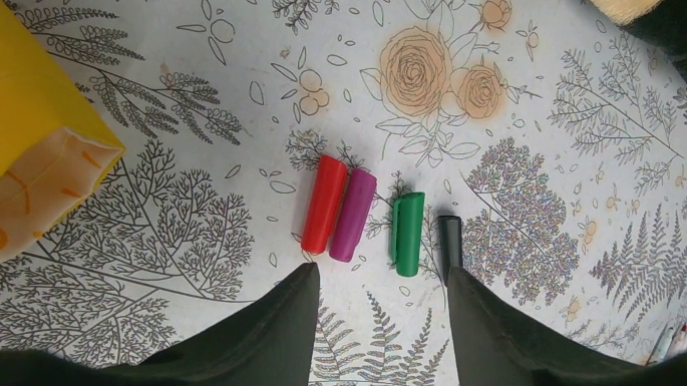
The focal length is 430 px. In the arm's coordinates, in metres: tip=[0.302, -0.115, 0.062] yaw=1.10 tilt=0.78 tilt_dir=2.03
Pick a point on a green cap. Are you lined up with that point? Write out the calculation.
Green cap: at (409, 205)
Where the gripper would land if it went straight down: (332, 238)
Error right in the image ~ 0.040 m
Error up in the image ~ 0.010 m
Image right, in the arm's axes = (cos(yaw), sin(yaw)) = (cos(1.10), sin(1.10)) = (0.454, 0.891)
Image up, in the arm's axes = (-sin(yaw), cos(yaw)) = (-0.891, 0.454)
Move = error right * image right + error up * image up = 0.040 * (0.454, 0.891) + 0.010 * (-0.891, 0.454) = (0.009, 0.040) m
Target = tip + move = (0.302, -0.115) + (0.009, 0.040) = (0.311, -0.075) m
Distance to move = sqrt(0.009**2 + 0.040**2) = 0.041 m
Lined up (within 0.02 m)? 0.041 >= 0.02, so no
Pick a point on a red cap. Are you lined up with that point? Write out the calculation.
Red cap: at (332, 172)
Where the gripper would land if it went straight down: (332, 238)
Error right in the image ~ 0.000 m
Error up in the image ~ 0.028 m
Image right, in the arm's axes = (cos(yaw), sin(yaw)) = (cos(1.10), sin(1.10)) = (0.454, 0.891)
Image up, in the arm's axes = (-sin(yaw), cos(yaw)) = (-0.891, 0.454)
Move = error right * image right + error up * image up = 0.000 * (0.454, 0.891) + 0.028 * (-0.891, 0.454) = (-0.025, 0.013) m
Target = tip + move = (0.302, -0.115) + (-0.025, 0.013) = (0.277, -0.102) m
Distance to move = sqrt((-0.025)**2 + 0.013**2) = 0.028 m
Lined up (within 0.02 m)? 0.028 >= 0.02, so no
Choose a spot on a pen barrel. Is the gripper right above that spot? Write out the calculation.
Pen barrel: at (450, 240)
Where the gripper would land if it went straight down: (332, 238)
Error right in the image ~ 0.066 m
Error up in the image ~ -0.012 m
Image right, in the arm's axes = (cos(yaw), sin(yaw)) = (cos(1.10), sin(1.10)) = (0.454, 0.891)
Image up, in the arm's axes = (-sin(yaw), cos(yaw)) = (-0.891, 0.454)
Move = error right * image right + error up * image up = 0.066 * (0.454, 0.891) + (-0.012) * (-0.891, 0.454) = (0.041, 0.053) m
Target = tip + move = (0.302, -0.115) + (0.041, 0.053) = (0.343, -0.062) m
Distance to move = sqrt(0.041**2 + 0.053**2) = 0.067 m
Lined up (within 0.02 m)? 0.067 >= 0.02, so no
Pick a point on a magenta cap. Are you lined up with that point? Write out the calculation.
Magenta cap: at (362, 180)
Where the gripper would land if it went straight down: (332, 238)
Error right in the image ~ 0.015 m
Error up in the image ~ 0.023 m
Image right, in the arm's axes = (cos(yaw), sin(yaw)) = (cos(1.10), sin(1.10)) = (0.454, 0.891)
Image up, in the arm's axes = (-sin(yaw), cos(yaw)) = (-0.891, 0.454)
Move = error right * image right + error up * image up = 0.015 * (0.454, 0.891) + 0.023 * (-0.891, 0.454) = (-0.014, 0.024) m
Target = tip + move = (0.302, -0.115) + (-0.014, 0.024) = (0.288, -0.091) m
Distance to move = sqrt((-0.014)**2 + 0.024**2) = 0.028 m
Lined up (within 0.02 m)? 0.028 >= 0.02, so no
